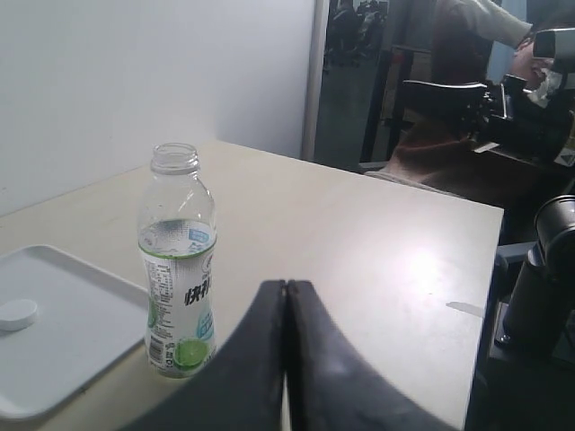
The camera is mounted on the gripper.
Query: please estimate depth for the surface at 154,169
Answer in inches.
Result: 14.0 in.
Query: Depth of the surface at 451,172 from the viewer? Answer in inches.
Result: 52.0 in.
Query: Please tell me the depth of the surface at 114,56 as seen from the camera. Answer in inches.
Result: 31.2 in.
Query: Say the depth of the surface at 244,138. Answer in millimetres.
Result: 1254 mm.
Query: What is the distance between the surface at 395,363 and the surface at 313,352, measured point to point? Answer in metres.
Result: 0.441 m.
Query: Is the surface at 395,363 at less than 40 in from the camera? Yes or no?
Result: Yes.
